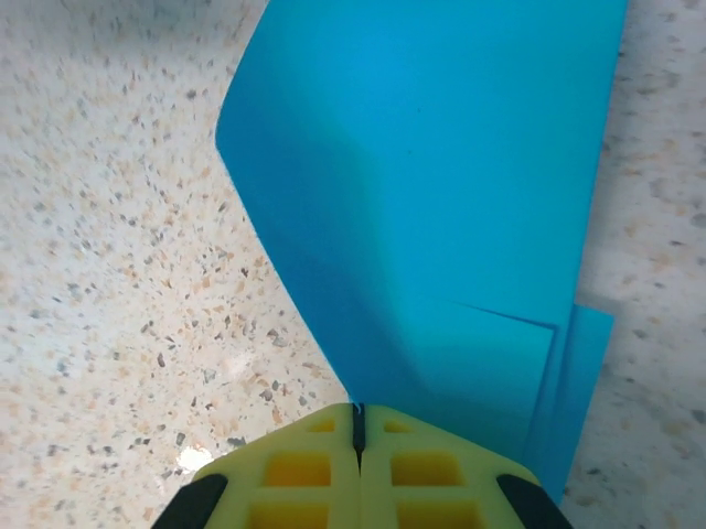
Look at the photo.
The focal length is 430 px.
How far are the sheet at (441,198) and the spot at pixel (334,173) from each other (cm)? About 3.2 centimeters apart.
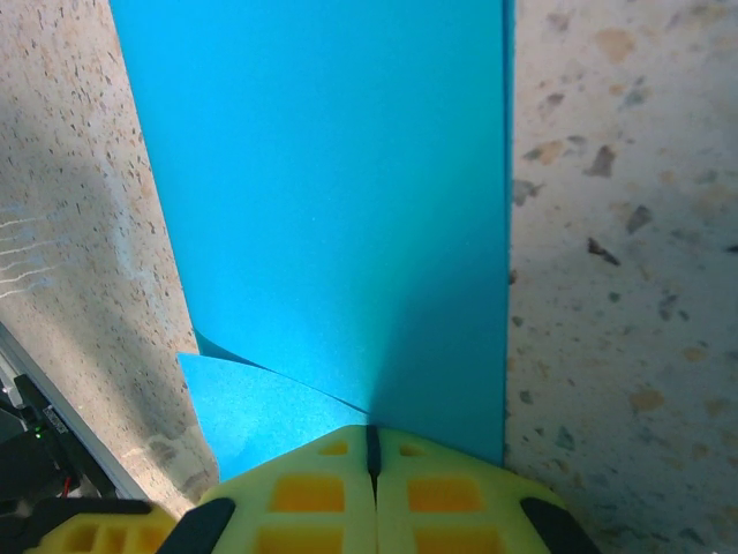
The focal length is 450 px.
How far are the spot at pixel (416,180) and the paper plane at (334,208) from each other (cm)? About 1.9 centimeters apart.
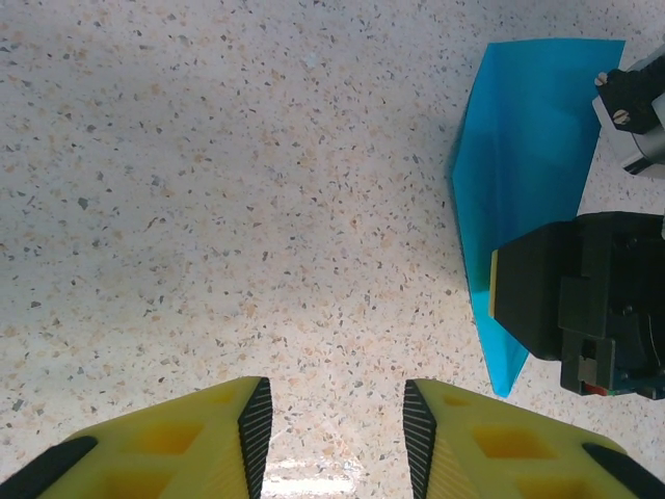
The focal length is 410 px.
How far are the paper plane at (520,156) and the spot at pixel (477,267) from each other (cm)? About 6.7 centimeters apart.
